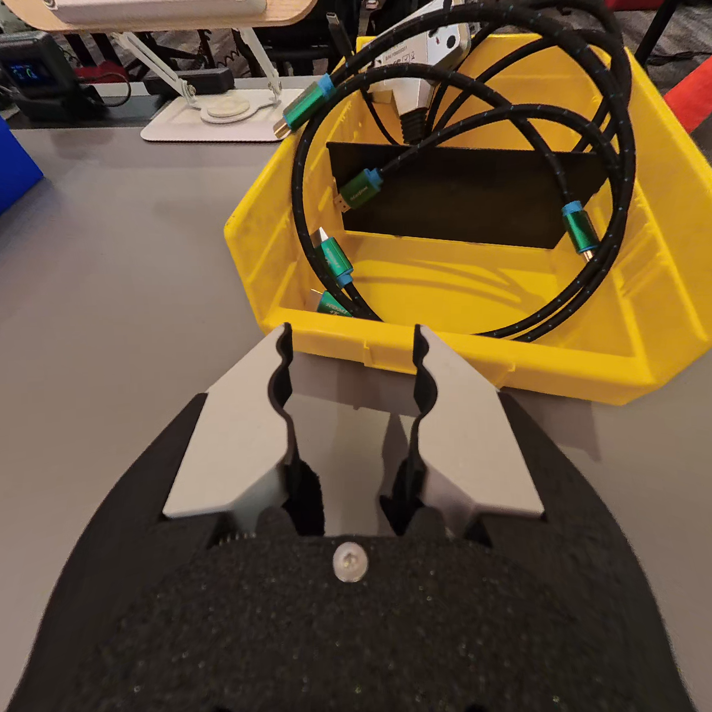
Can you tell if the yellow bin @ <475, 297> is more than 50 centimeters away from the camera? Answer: no
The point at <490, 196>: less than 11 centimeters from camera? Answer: no
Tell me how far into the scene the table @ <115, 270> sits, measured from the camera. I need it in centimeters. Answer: 28.1 centimeters
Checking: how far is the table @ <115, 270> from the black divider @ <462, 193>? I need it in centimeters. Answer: 31.6 centimeters
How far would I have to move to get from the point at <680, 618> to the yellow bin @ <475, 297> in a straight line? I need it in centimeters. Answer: 20.1 centimeters
